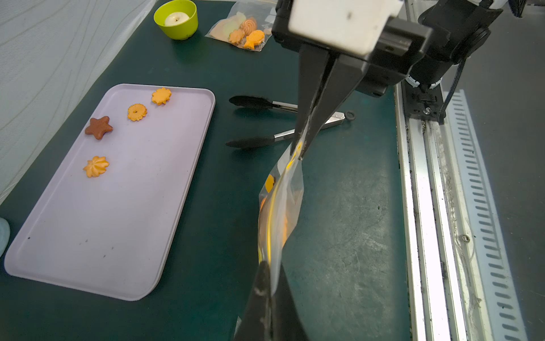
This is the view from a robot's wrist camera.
Operator: What's the depth to the purple tray located at x=88, y=236?
A: 138.0 centimeters
B: 32.1 centimeters
C: 66.5 centimeters
D: 15.5 centimeters
Robot: B
Operator: Distance from camera to the point at x=199, y=64: does it exceed 20 centimeters?
A: No
B: Yes
Robot: B
Operator: The point at x=332, y=243 and the point at x=279, y=256: which one is nearer to the camera?
A: the point at x=332, y=243
B: the point at x=279, y=256
Robot: B
Operator: What depth does the camera see the point at x=389, y=104 at?
A: 57.7 centimeters
B: 39.1 centimeters
Robot: B
Operator: Looking at this photo, what's the depth of the point at x=190, y=89?
A: 29.6 centimeters
B: 43.5 centimeters
Robot: B
Operator: Is the point at x=206, y=178 less than 16 centimeters from the camera?
A: No
B: Yes
Robot: A
